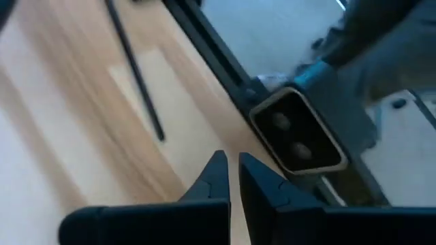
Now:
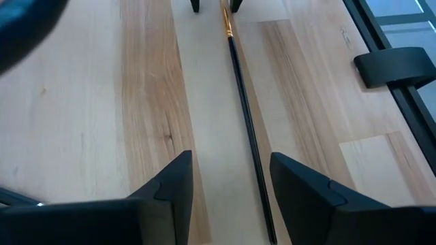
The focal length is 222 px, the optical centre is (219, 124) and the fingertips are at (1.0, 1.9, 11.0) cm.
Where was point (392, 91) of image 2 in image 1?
[166, 4]
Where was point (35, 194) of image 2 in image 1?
out of view
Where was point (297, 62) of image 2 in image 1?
out of view
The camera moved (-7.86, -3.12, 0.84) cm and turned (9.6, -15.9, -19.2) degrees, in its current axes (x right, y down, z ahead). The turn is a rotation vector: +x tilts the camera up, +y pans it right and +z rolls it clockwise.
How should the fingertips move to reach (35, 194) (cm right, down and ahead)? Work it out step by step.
Match in image 1: out of view, so can't triangulate
Depth by eye ≈ 11.1 cm
Right of the camera = (x − centre x) × depth ÷ focal length = (35 − 219) × 11.1 ÷ 222 = -9.2 cm
Down from the camera = (y − centre y) × depth ÷ focal length = (194 − 124) × 11.1 ÷ 222 = 3.5 cm
Offset = (right, down, depth) − fingertips = (-9.2, 3.5, 11.1) − (1.0, 1.9, 11.0) = (-10.2, 1.6, 0.1) cm
Would the fingertips close on that exact spot? no
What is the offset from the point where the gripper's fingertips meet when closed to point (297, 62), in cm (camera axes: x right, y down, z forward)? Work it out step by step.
Match in image 1: out of view, so can't triangulate
Depth by eye ≈ 15.7 cm
Right of the camera = (x − centre x) × depth ÷ focal length = (297 − 219) × 15.7 ÷ 222 = 5.5 cm
Down from the camera = (y − centre y) × depth ÷ focal length = (62 − 124) × 15.7 ÷ 222 = -4.4 cm
Offset = (right, down, depth) − fingertips = (5.5, -4.4, 15.7) − (1.0, 1.9, 11.0) = (4.5, -6.3, 4.7) cm
Would the fingertips close on that exact spot? no
